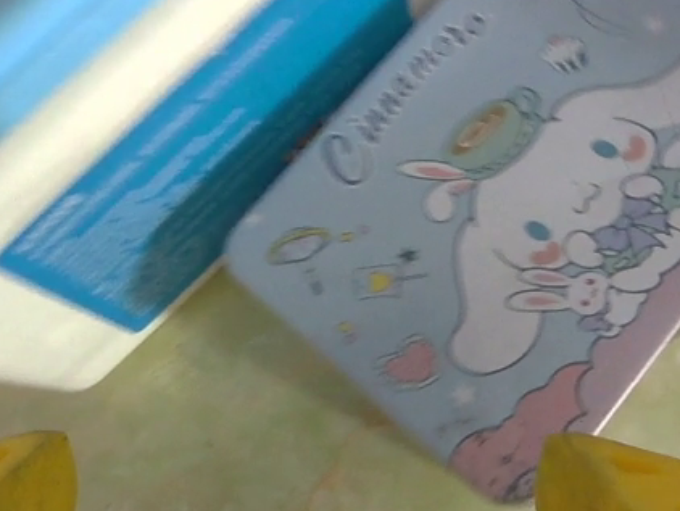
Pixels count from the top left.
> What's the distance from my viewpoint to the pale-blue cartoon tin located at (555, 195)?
It's 7.9 in away.
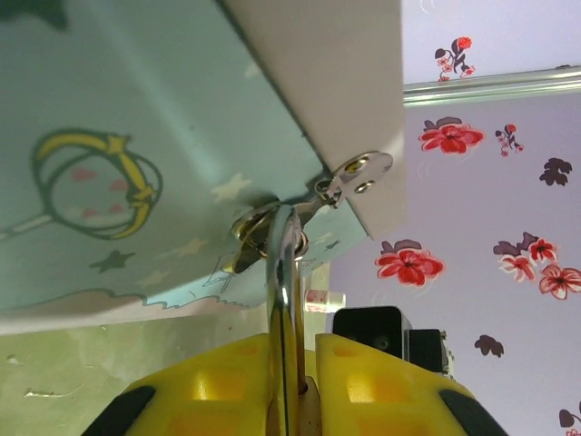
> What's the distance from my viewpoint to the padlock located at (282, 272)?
It's 2.9 in away.
